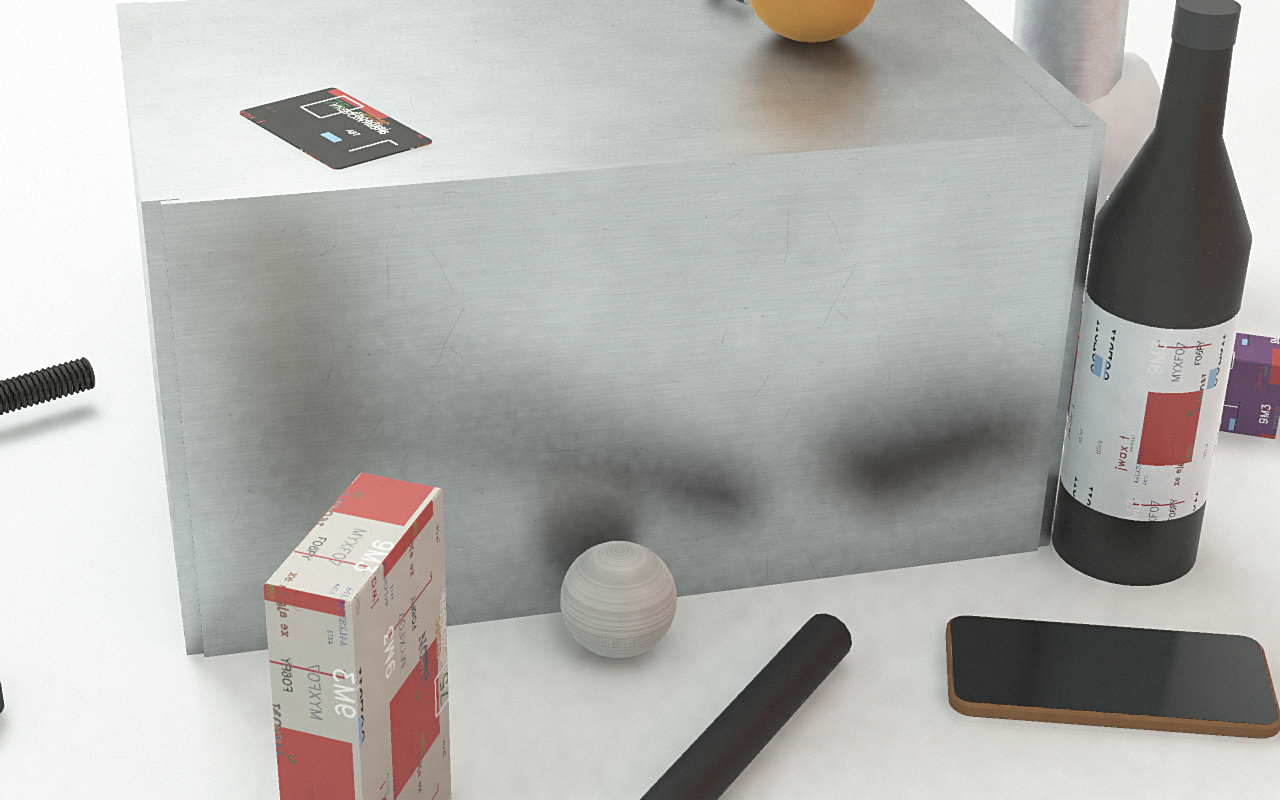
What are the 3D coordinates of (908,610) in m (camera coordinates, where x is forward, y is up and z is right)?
(1.096, -0.107, 0.136)

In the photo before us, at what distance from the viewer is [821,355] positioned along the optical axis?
1.053m

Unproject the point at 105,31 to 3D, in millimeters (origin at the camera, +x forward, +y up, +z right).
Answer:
(1808, 309, -448)

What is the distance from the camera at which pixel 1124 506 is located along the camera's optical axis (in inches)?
43.25

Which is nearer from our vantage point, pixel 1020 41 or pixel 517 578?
pixel 517 578

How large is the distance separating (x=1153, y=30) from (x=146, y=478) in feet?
3.439

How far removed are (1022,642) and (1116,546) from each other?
0.289 ft

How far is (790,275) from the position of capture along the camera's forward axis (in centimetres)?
102.7

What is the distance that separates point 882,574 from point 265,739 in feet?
1.090

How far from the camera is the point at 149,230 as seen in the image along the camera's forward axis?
3.081 feet

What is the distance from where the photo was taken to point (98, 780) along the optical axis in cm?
96.7

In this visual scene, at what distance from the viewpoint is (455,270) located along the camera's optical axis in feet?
3.220

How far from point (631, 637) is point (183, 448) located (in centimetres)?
22.8

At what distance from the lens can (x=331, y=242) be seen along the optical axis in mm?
960

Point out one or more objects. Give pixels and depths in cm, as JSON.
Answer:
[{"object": "bottle", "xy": [1158, 328], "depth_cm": 104.7}, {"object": "phone", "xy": [1110, 677], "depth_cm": 103.7}]

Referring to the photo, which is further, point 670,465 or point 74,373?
point 74,373

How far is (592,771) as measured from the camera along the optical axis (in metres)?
0.980

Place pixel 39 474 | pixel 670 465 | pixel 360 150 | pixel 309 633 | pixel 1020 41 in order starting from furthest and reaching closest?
pixel 1020 41
pixel 39 474
pixel 670 465
pixel 360 150
pixel 309 633
